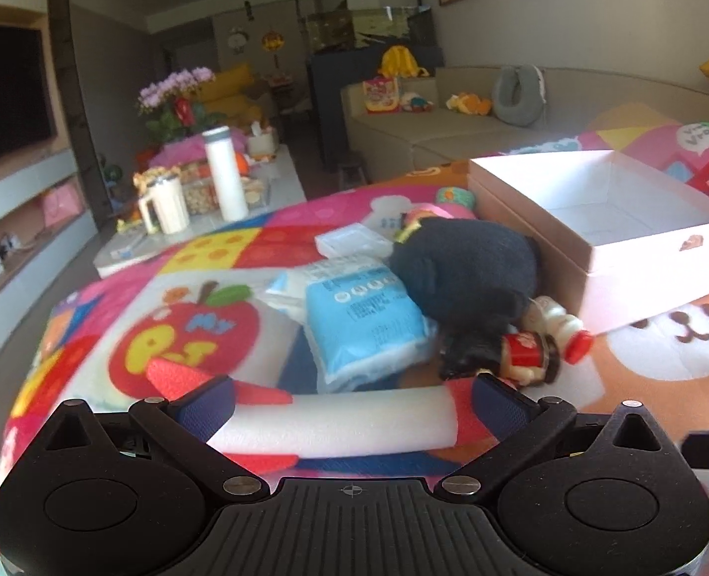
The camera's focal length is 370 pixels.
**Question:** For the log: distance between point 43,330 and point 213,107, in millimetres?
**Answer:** 1960

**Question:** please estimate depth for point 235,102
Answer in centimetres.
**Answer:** 244.3

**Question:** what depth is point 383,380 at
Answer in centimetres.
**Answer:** 20.2

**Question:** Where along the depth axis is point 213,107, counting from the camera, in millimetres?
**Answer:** 2418

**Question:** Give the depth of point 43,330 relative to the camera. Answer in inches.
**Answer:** 51.8

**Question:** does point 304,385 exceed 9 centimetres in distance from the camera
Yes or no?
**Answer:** yes

